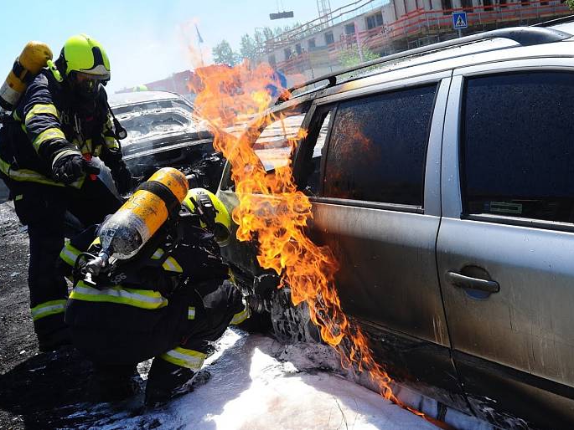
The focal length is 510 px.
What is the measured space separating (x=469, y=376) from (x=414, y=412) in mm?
630

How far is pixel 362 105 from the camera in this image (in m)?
2.57

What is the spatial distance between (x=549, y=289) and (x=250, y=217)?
75.1 inches

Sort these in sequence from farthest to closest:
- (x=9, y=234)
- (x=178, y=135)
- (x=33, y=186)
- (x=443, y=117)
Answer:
(x=9, y=234) → (x=178, y=135) → (x=33, y=186) → (x=443, y=117)

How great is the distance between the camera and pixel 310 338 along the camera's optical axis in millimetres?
3099

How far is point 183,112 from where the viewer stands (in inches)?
351

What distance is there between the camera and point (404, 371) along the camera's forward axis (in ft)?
7.89

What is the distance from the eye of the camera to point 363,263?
2.41 m

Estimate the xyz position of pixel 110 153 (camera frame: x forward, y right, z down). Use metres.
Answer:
(4.79, -1.64, -0.57)

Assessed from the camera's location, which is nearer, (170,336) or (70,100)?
(170,336)

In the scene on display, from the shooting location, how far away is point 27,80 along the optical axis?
4.26 metres

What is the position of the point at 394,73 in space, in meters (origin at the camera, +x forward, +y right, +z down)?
(2.47, 0.52, -0.69)

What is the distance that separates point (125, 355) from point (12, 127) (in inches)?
89.3

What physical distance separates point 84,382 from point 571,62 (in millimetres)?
3546

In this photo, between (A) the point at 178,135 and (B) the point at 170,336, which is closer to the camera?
(B) the point at 170,336

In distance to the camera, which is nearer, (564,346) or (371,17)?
(564,346)

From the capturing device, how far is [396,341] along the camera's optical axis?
92.8 inches

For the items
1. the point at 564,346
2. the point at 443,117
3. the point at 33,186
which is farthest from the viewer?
the point at 33,186

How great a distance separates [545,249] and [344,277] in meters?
1.07

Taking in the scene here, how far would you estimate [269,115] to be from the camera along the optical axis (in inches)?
131

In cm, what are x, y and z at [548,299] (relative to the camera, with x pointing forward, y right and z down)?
(166, 86, 28)

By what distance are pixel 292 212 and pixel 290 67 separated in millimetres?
45561

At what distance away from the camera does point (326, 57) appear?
144 ft
